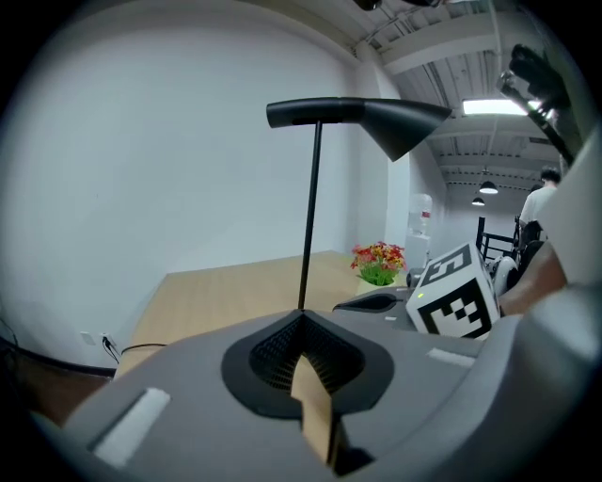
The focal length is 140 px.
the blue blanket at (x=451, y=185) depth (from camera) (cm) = not visible
distance from camera to the surface at (x=285, y=234) (cm) = 76.9
depth at the surface at (x=408, y=175) (cm) = 105.3
the pole at (x=309, y=217) observed depth (cm) = 21.4
